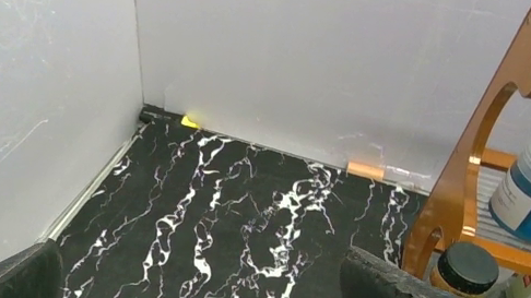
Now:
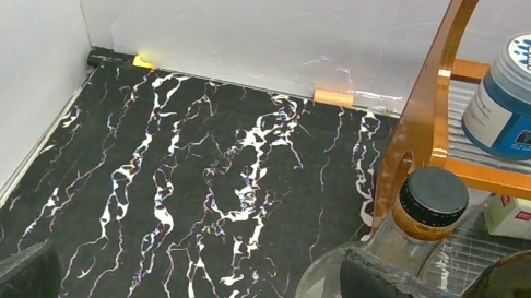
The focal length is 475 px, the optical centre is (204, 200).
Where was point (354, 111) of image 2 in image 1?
[384, 185]
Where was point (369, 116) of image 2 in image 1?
[398, 190]
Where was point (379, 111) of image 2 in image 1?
[408, 187]
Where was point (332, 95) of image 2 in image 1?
[364, 168]
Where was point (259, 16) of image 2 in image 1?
[302, 92]
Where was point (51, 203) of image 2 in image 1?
[99, 244]
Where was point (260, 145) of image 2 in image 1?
[295, 208]
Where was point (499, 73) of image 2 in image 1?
[525, 165]
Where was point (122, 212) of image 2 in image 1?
[164, 258]
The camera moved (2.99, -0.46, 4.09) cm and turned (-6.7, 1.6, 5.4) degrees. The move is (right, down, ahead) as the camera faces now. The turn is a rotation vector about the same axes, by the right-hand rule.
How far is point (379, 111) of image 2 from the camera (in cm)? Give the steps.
Same point in image 1: (408, 187)
Lens distortion: small
With the camera's turn undone = (408, 187) rotated by (6.7, -1.6, -5.4) degrees = (390, 113)
Disparity in x = 390 − 379 = 11 px
Pixels from centre = 390 − 204 = 186 px
Depth = (focal length × move right − pixels from centre × move ahead) / disparity = (475 × 2.99 − 186 × 4.09) / 11 = (1420.25 − 760.74) / 11 = 659.51 / 11 = 60.0 cm
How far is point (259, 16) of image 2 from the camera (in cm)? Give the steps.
Same point in image 1: (302, 92)
Lens distortion: small
With the camera's turn undone = (302, 92) rotated by (6.7, -1.6, -5.4) degrees = (278, 24)
Disparity in x = 278 − 259 = 19 px
Pixels from centre = 278 − 204 = 74 px
Depth = (focal length × move right − pixels from centre × move ahead) / disparity = (475 × 2.99 − 74 × 4.09) / 19 = (1420.25 − 302.66) / 19 = 1117.59 / 19 = 58.8 cm
